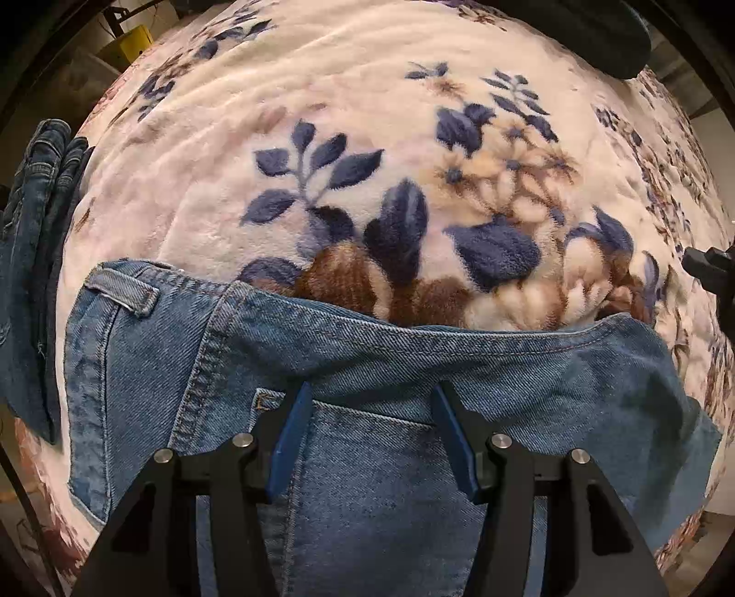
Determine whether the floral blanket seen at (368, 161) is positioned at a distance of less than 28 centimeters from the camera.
yes
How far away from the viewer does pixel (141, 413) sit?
8.9 centimeters
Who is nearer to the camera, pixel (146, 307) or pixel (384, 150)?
pixel (146, 307)
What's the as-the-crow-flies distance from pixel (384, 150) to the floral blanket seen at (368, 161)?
1.1 centimeters
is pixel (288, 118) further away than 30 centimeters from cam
no
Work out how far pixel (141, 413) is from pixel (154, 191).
12.4 centimeters
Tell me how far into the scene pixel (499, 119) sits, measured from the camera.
14.1 centimeters
